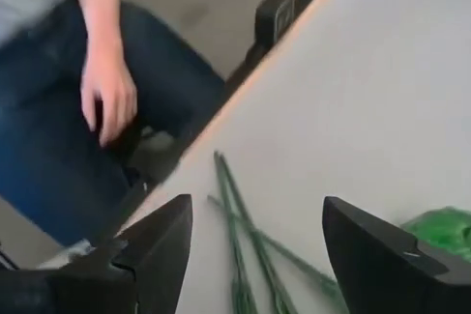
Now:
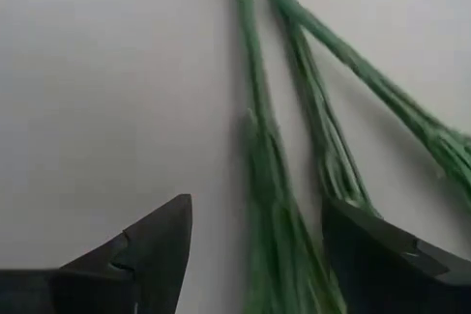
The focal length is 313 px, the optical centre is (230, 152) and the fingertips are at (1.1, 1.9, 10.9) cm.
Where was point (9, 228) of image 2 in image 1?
out of view
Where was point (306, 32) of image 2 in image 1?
[264, 243]
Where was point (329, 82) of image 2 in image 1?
[275, 263]
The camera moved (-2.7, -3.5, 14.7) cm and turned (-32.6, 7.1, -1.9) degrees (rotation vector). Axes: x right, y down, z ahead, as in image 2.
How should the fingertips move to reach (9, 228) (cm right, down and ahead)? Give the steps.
Same point in image 1: out of view, so can't triangulate
Depth ~ 11.8 cm
Right of the camera ~ -8.5 cm
Down from the camera ~ 2.9 cm
Offset = (right, down, depth) - fingertips = (-8.5, 2.9, 11.8) - (1.1, 1.9, 10.9) = (-9.6, 1.0, 0.9) cm
Between the fingers? no
